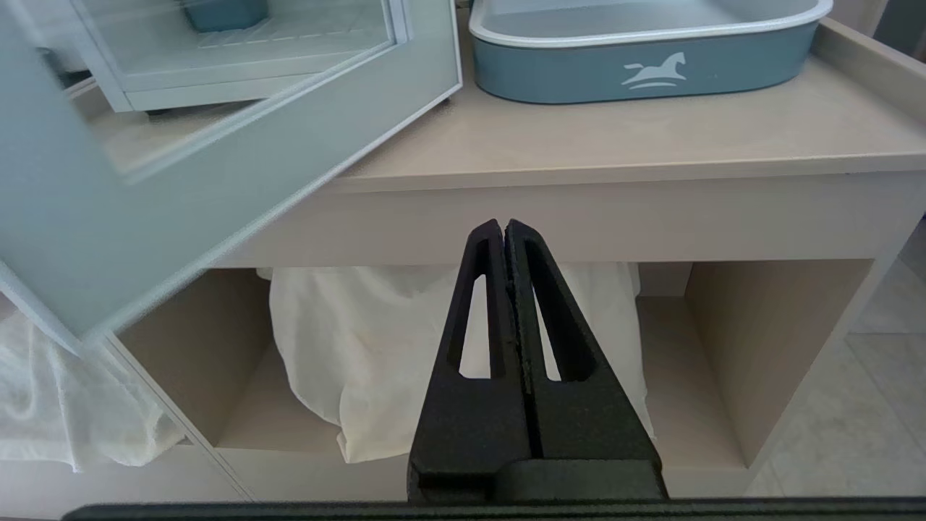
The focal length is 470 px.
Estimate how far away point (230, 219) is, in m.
0.275
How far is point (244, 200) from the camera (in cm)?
28.2
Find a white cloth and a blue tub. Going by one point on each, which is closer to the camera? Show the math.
White cloth: pixel (358, 315), depth ~ 64.6 cm
Blue tub: pixel (564, 51), depth ~ 42.0 cm
Compare the depths: 42.0 < 64.6
Answer: blue tub
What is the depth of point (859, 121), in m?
0.378
